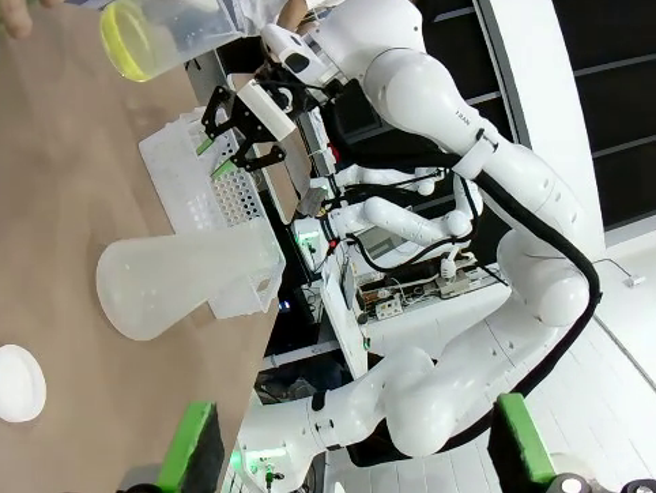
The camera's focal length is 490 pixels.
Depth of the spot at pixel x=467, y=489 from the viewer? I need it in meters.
2.768 meters

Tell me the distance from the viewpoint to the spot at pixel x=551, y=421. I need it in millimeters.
2984 millimeters

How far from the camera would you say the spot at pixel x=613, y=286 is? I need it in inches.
158.1 inches

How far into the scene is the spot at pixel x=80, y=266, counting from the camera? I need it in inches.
16.4 inches

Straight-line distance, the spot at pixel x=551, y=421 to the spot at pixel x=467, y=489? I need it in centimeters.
77.3 centimeters

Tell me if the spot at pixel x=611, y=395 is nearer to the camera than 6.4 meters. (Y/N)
Y

